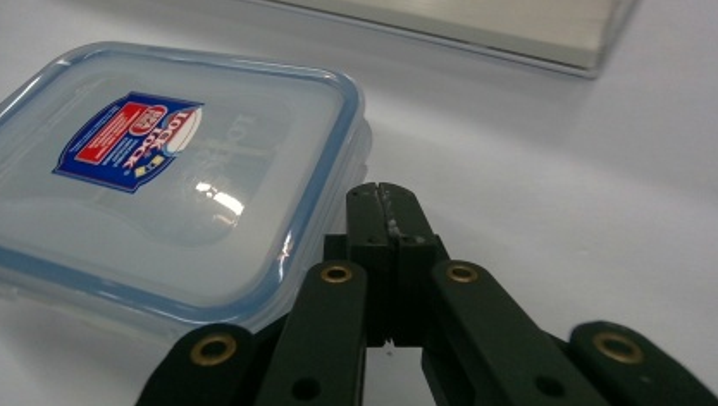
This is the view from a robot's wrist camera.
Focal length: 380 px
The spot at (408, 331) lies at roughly 8 centimetres from the camera.
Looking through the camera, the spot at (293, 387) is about 5 centimetres away.
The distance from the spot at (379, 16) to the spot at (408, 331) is 19 centimetres.
